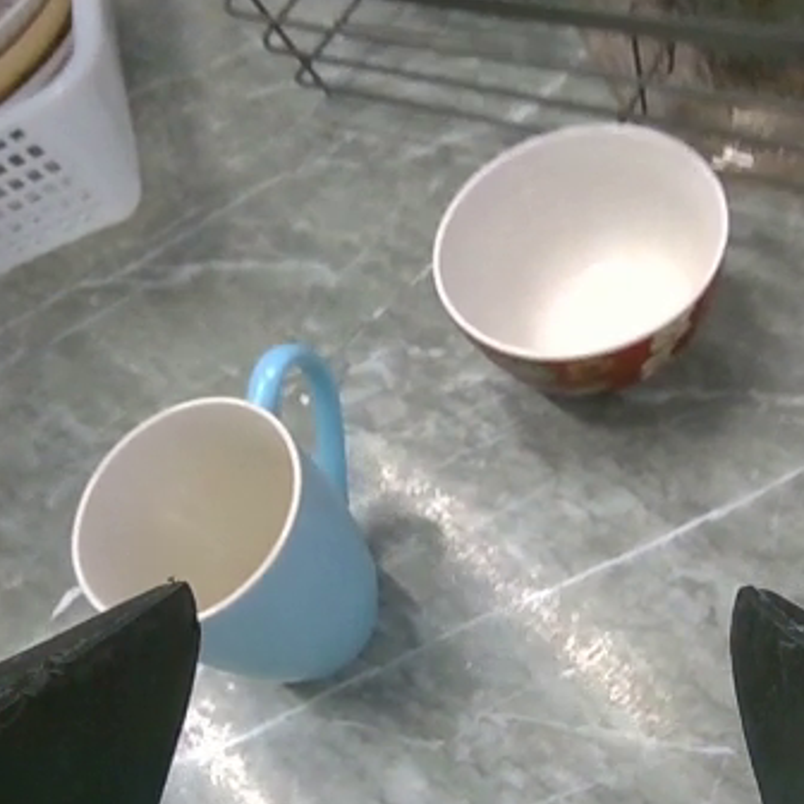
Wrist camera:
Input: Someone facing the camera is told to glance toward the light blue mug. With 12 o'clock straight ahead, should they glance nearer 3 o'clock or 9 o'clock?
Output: 3 o'clock
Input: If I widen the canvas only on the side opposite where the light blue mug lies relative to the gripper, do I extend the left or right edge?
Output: Right
